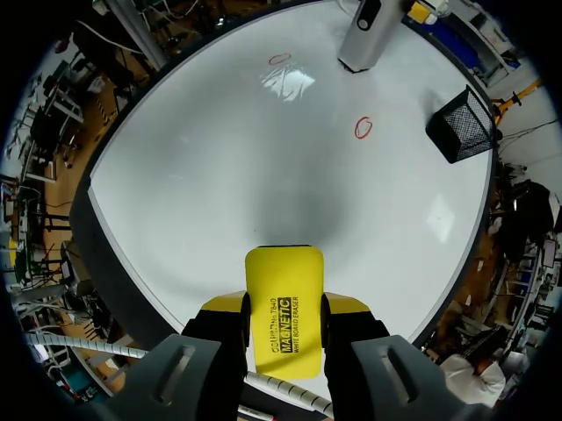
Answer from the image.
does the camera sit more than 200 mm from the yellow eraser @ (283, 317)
No.

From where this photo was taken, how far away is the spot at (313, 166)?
194 mm, roughly.

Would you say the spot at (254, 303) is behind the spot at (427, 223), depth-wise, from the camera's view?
No.

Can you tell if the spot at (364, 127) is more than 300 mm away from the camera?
No.

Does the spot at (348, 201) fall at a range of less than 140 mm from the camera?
No.

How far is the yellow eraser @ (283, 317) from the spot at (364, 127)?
Close to 221 mm.

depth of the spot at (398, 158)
I'd say 196 mm.

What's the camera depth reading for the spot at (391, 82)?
That's 205 mm.

